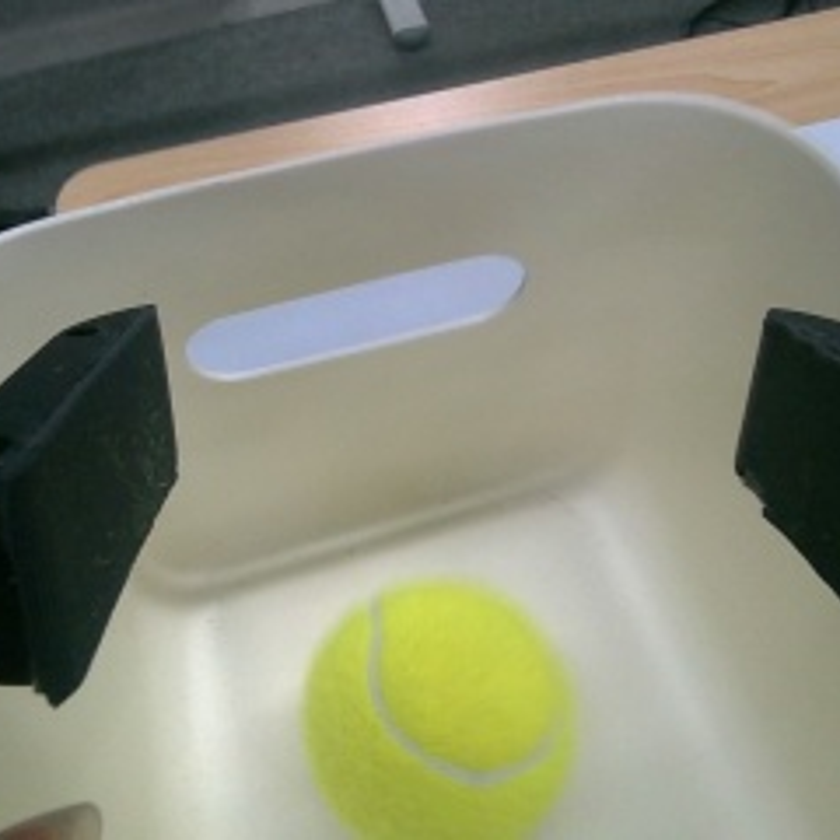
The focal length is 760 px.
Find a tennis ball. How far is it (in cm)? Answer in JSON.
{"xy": [439, 719], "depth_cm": 23.0}
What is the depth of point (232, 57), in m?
1.45
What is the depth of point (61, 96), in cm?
141.6
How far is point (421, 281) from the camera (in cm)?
31.4
